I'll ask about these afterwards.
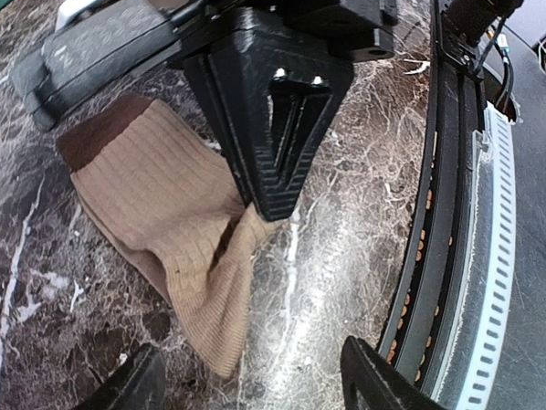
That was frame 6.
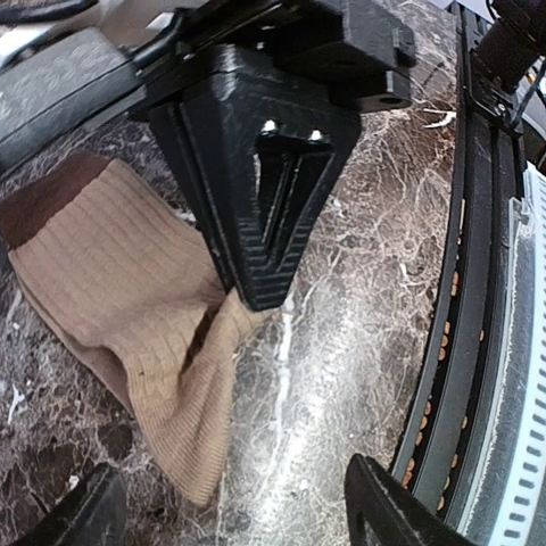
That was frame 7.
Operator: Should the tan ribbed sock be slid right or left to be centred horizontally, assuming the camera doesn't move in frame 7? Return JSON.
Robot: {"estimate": "right"}
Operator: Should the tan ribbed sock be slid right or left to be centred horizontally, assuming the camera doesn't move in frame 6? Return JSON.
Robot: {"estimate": "right"}
